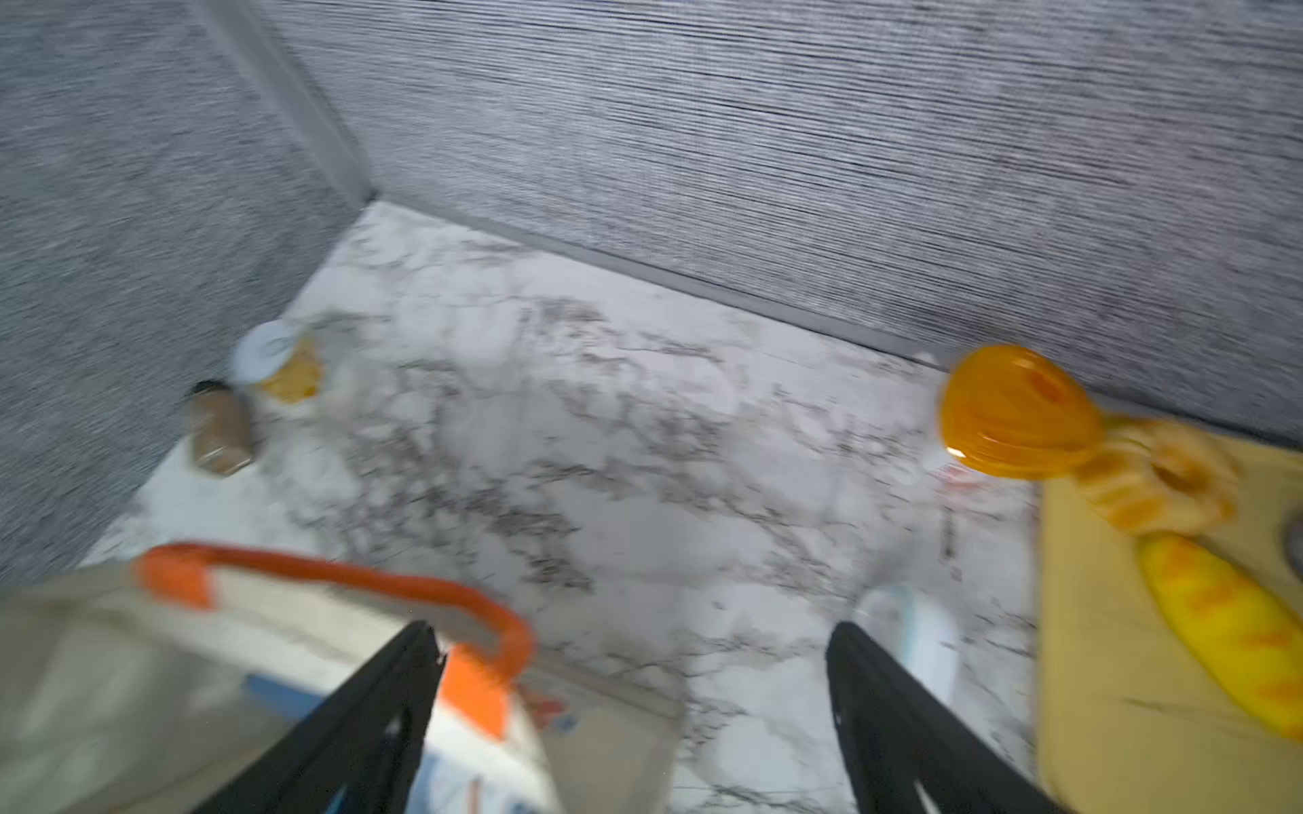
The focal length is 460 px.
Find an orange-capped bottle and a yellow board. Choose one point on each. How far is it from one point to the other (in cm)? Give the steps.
Orange-capped bottle: at (1016, 415), depth: about 32.1 cm
Yellow board: at (1115, 669), depth: about 34.1 cm
Offset in the image plane: about 19.9 cm
Depth offset = 34.1 - 32.1 = 2.0 cm
Distance = sqrt(offset in the image plane^2 + depth offset^2) = sqrt(19.9^2 + 2.0^2) = 20.0 cm
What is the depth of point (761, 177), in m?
0.380
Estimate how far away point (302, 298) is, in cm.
64.0
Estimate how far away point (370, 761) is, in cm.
7.8
